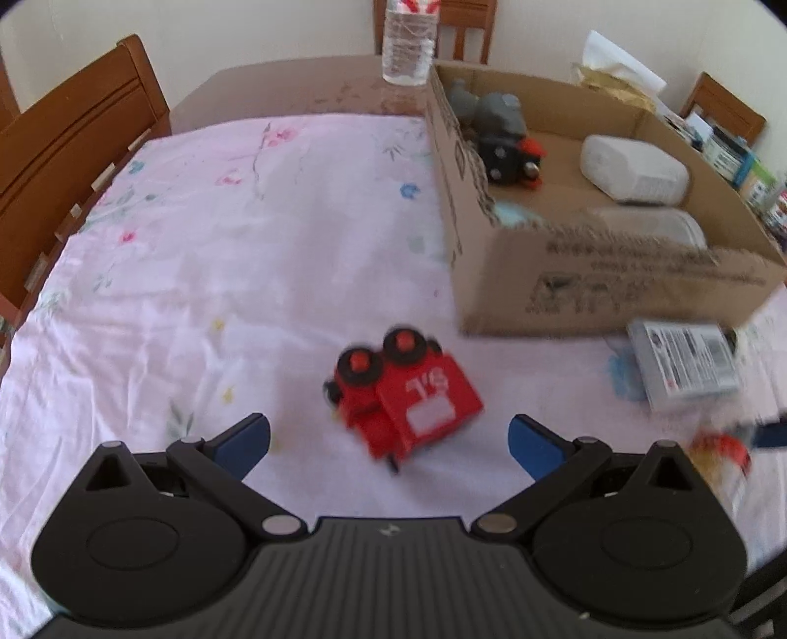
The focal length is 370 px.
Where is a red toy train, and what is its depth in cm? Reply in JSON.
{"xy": [406, 395], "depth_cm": 14.1}
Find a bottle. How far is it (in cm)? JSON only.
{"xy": [411, 20], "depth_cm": 32.0}
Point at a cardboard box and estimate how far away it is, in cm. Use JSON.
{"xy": [561, 275], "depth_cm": 14.5}
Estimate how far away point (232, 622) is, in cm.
3.4
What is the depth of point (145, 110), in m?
0.36
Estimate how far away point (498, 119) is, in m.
0.24
